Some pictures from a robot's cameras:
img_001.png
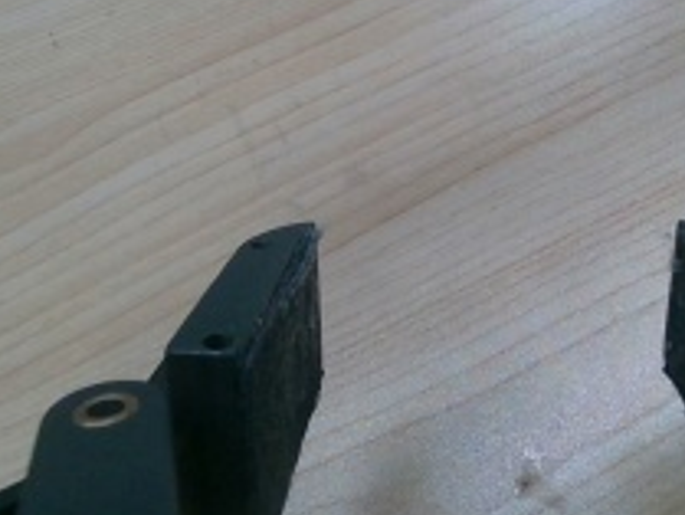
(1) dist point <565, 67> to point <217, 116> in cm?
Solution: Roughly 9.3 cm.
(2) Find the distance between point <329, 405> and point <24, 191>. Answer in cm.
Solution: Roughly 10.5 cm.
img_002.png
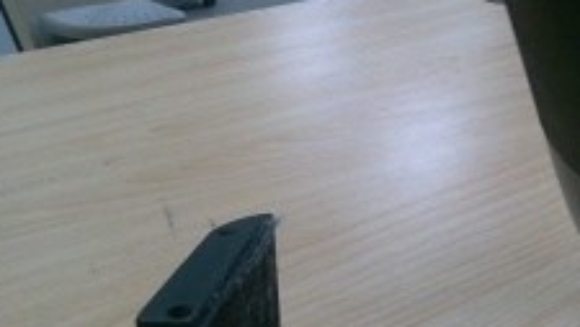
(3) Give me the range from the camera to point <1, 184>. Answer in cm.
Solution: Roughly 37.0 cm.
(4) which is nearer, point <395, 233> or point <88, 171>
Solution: Point <395, 233>.
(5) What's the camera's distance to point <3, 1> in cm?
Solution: Roughly 137.4 cm.
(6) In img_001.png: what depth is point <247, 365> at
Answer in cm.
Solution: Roughly 7.4 cm.
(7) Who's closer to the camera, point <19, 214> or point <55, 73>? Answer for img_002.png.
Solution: Point <19, 214>.
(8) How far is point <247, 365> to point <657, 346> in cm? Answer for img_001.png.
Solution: Roughly 9.5 cm.
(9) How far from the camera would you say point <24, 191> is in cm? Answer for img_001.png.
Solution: Roughly 19.6 cm.
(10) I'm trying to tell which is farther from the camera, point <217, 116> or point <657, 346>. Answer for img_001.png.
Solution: Point <217, 116>.
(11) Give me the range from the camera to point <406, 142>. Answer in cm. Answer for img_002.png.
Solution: Roughly 37.3 cm.
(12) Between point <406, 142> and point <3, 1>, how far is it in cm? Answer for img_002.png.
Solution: Roughly 125.9 cm.
